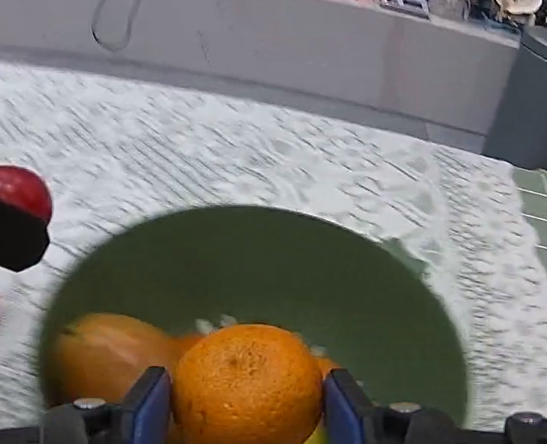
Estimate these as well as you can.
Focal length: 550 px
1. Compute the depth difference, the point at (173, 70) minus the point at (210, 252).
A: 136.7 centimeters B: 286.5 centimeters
A
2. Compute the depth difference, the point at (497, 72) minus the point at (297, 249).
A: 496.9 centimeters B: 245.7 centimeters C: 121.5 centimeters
C
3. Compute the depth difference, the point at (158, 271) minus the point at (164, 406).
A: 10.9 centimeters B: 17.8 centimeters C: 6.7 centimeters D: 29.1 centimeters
B
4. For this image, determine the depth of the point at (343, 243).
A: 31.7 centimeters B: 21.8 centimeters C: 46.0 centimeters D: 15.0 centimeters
A
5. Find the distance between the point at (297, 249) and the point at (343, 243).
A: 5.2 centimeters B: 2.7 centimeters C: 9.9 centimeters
B
